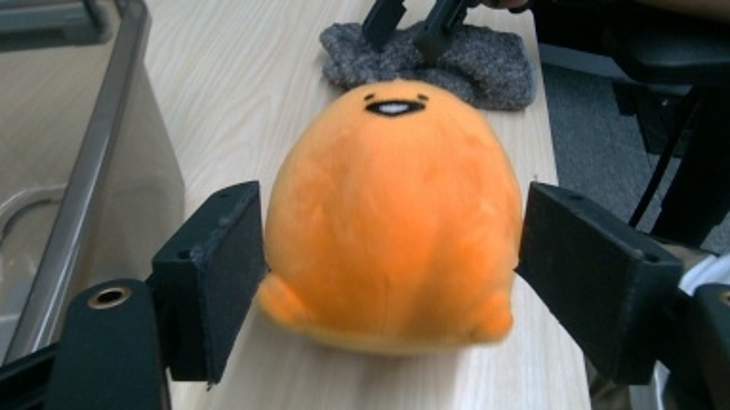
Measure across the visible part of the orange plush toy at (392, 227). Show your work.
Actual span ≈ 12.4 cm
Endpoints: (380, 350), (407, 83)
Apparent span = √((407 − 380)² + (350 − 83)²) = 268 px
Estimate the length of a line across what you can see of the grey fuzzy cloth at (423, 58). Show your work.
Actual span ≈ 17.8 cm
Endpoints: (323, 44), (534, 75)
Apparent span = √((534 − 323)² + (75 − 44)²) = 213 px
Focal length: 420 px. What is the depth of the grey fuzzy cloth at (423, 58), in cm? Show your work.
Distance from the camera = focal length × actual span ÷ apparent span = 420 × 17.8 ÷ 213 = 35.1 cm
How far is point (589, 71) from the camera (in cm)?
139.0
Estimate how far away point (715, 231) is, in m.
1.02
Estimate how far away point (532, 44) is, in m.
0.41
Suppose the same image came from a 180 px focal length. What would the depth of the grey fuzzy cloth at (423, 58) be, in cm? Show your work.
Distance from the camera = focal length × actual span ÷ apparent span = 180 × 17.8 ÷ 213 = 15.0 cm
